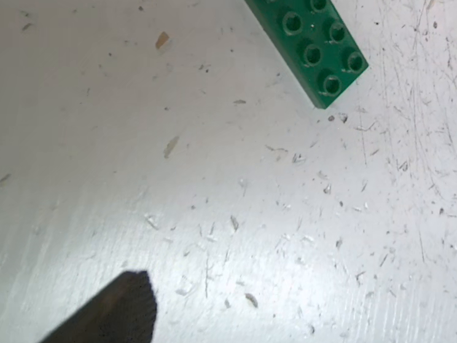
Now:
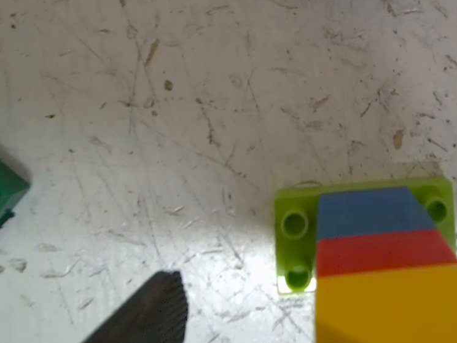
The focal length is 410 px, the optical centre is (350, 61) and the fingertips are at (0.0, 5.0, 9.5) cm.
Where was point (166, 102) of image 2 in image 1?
[432, 34]
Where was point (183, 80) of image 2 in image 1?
[442, 24]
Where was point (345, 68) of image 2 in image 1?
out of view
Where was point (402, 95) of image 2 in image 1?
out of view
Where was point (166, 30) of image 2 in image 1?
out of view
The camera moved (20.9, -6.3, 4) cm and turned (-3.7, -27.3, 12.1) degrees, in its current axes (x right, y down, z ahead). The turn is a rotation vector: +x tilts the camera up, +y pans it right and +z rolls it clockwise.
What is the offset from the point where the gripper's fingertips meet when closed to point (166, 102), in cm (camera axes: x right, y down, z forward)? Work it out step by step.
Same point in image 1: (432, 34)
Lens distortion: small
With the camera's turn undone = (432, 34) rotated by (3.7, 27.3, -12.1) degrees = (664, -49)
Shift in x = 664 - 166 = 498 px
Pixels from centre = 664 - 350 = 314 px
Depth = (focal length * move right - pixels from centre * move ahead) / shift = (410 * 20.9 - 314 * 4) / 498 = (8569 - 1256) / 498 = 7313 / 498 = 14.7 cm
Right of the camera = (x - centre x) * depth / focal length = (166 - 350) * 14.7 / 410 = -6.6 cm
Down from the camera = (y - centre y) * depth / focal length = (102 - 61) * 14.7 / 410 = 1.5 cm
From the fingertips = (right, down, depth) - fingertips = (-6.6, 1.5, 14.7) - (0.0, 5.0, 9.5) = (-6.6, -3.5, 5.2) cm
Between the fingers? no
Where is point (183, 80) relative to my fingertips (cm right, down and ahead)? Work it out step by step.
Same point in image 1: (442, 24)
Lens distortion: small
With the camera's turn undone = (442, 24) rotated by (3.7, 27.3, -12.1) degrees = (677, -65)
Shift in x = 677 - 183 = 494 px
Pixels from centre = 677 - 350 = 327 px
Depth = (focal length * move right - pixels from centre * move ahead) / shift = (410 * 20.9 - 327 * 4) / 494 = (8569 - 1308) / 494 = 7261 / 494 = 14.7 cm
Right of the camera = (x - centre x) * depth / focal length = (183 - 350) * 14.7 / 410 = -6.0 cm
Down from the camera = (y - centre y) * depth / focal length = (80 - 61) * 14.7 / 410 = 0.7 cm
From the fingertips = (right, down, depth) - fingertips = (-6.0, 0.7, 14.7) - (0.0, 5.0, 9.5) = (-6.0, -4.3, 5.2) cm
Between the fingers? no
